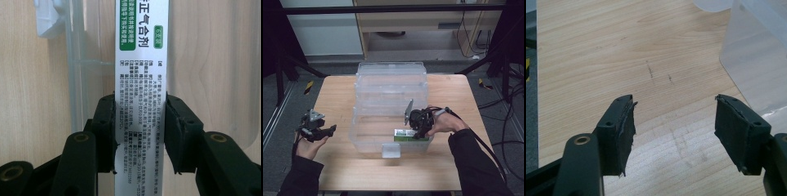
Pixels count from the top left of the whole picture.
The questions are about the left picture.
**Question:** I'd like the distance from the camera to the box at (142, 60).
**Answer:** I'd estimate 9.1 cm.

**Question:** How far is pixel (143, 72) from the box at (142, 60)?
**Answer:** ~0.6 cm

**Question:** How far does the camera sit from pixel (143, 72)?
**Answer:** It's roughly 9.2 cm from the lens.

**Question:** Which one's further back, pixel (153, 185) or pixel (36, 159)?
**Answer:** Pixel (36, 159) sits farther back.

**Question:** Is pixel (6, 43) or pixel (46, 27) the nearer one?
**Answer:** Pixel (46, 27) is nearer the lens.

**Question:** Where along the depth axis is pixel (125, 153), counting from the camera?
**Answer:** I'd say 9.5 cm.

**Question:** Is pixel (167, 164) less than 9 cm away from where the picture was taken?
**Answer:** no

